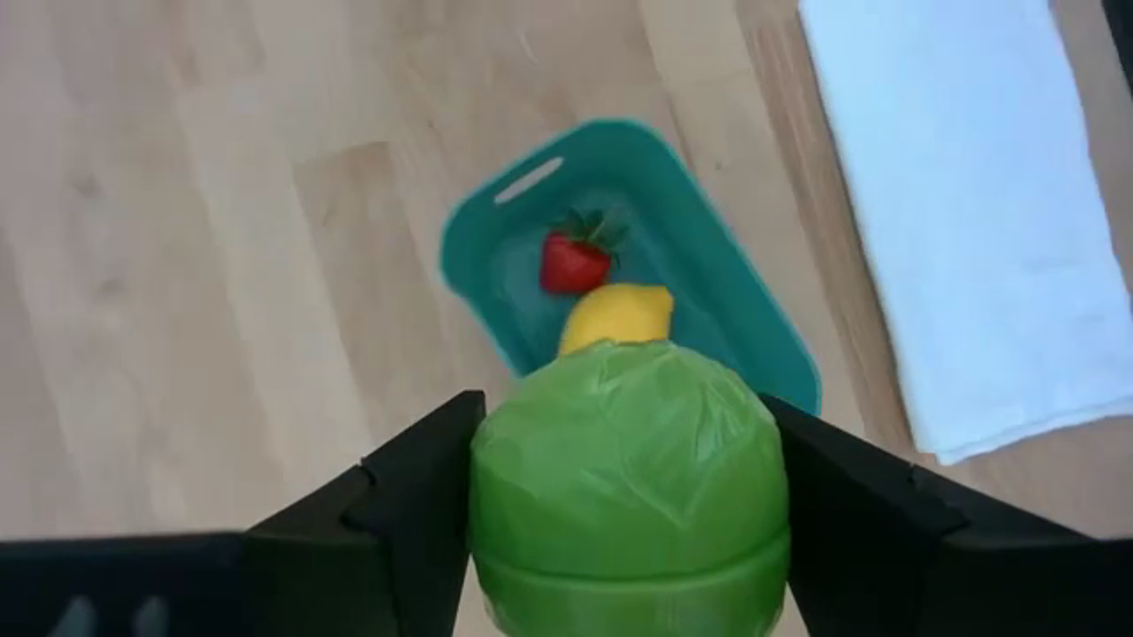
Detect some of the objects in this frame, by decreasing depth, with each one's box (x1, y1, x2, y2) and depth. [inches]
1. white cloth: [802, 0, 1133, 464]; 10.9 in
2. teal plastic bin: [441, 120, 821, 414]; 10.3 in
3. red strawberry: [540, 211, 625, 294]; 9.8 in
4. yellow lemon: [559, 283, 673, 356]; 9.4 in

